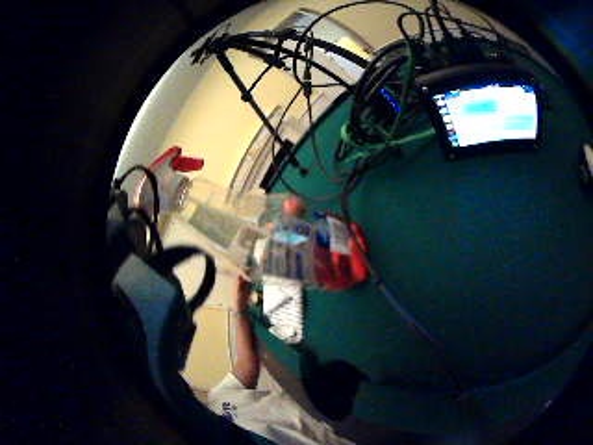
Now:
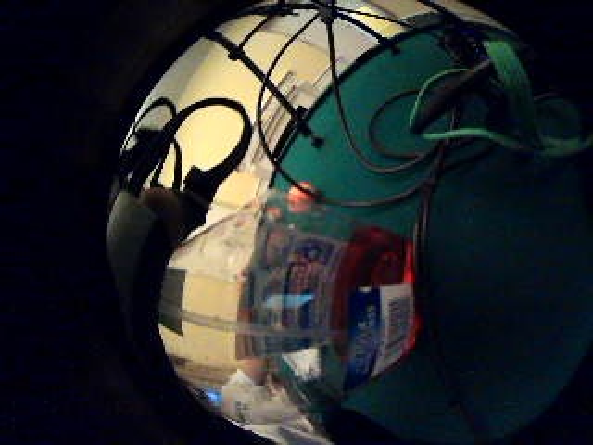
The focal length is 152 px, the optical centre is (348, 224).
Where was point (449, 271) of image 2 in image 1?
[368, 217]
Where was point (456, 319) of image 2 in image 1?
[376, 239]
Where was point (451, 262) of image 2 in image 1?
[369, 212]
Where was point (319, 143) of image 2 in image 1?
[304, 173]
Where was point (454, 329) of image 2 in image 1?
[376, 244]
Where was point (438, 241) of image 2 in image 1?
[362, 206]
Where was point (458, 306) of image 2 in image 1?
[375, 232]
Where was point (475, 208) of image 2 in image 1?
[378, 185]
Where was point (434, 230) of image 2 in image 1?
[361, 202]
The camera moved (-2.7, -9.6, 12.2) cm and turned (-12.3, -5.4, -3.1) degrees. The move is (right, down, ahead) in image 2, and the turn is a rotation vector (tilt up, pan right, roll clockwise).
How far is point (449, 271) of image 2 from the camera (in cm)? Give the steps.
In image 1: (368, 217)
Lens distortion: too large to triangulate
Depth ≈ 10.2 cm
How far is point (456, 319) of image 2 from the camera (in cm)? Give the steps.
In image 1: (376, 239)
Lens distortion: too large to triangulate
Depth ≈ 8.3 cm
